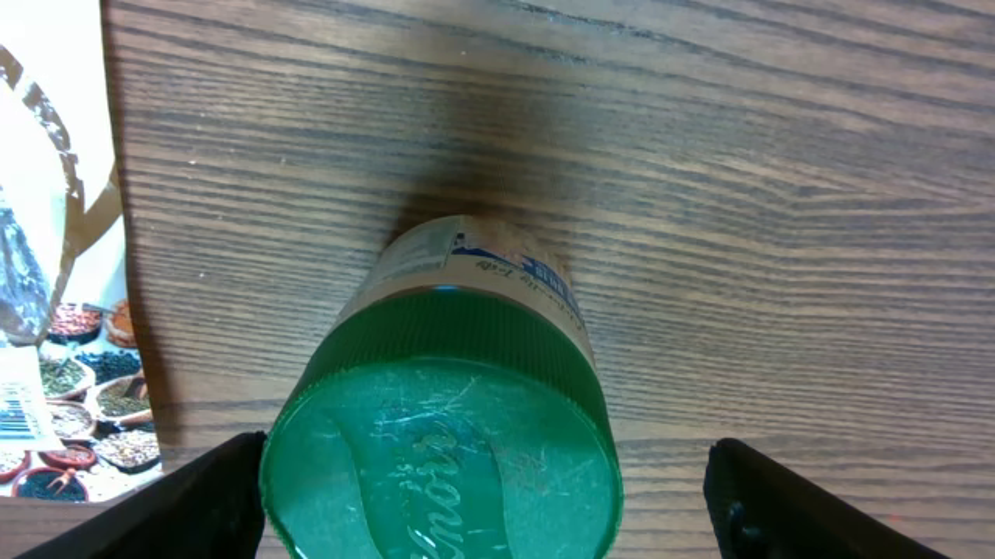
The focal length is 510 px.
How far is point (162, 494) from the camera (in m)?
0.068
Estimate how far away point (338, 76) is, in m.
0.142
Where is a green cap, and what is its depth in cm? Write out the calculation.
Pixel: (440, 458)
Endpoints: (275, 423), (607, 423)
Size in pixels = 607 - 275 = 332 px
True size: about 5.3 cm
Depth = focal length * true size / size in pixels = 510 * 5.3 / 332 = 8.1 cm
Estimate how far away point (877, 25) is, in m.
0.134
